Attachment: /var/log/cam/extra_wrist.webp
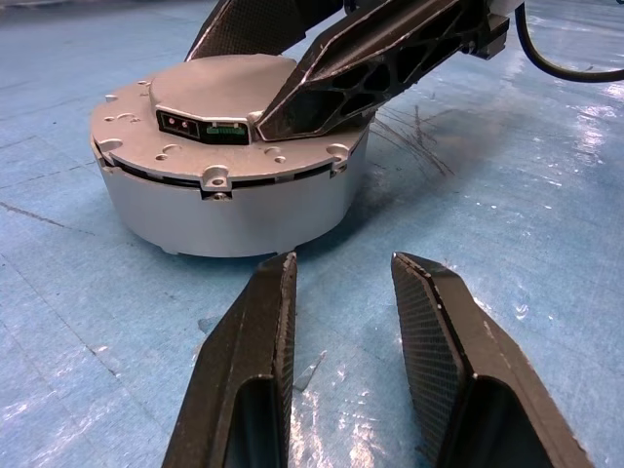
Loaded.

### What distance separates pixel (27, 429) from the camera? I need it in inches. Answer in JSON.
{"answer_in": 3.3}

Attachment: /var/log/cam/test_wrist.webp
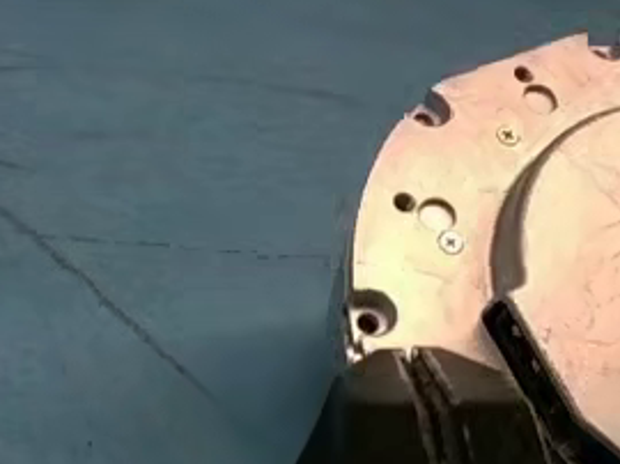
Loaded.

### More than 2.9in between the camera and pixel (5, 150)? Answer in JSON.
{"answer": true}

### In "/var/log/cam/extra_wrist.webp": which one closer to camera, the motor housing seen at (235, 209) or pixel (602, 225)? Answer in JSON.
{"answer": "motor housing seen at (235, 209)"}

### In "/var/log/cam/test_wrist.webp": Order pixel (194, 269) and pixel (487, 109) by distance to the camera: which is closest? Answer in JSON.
{"answer": "pixel (487, 109)"}

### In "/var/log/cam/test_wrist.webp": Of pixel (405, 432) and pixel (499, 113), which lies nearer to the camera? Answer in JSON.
{"answer": "pixel (405, 432)"}

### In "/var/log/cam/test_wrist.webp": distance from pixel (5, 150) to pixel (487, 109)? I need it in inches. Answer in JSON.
{"answer_in": 3.9}

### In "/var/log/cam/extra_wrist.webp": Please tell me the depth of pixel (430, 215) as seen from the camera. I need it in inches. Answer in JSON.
{"answer_in": 5.8}

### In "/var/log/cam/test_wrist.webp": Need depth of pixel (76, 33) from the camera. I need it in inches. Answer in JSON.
{"answer_in": 9.4}

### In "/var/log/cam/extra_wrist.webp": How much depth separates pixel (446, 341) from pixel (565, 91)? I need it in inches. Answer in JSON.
{"answer_in": 7.7}

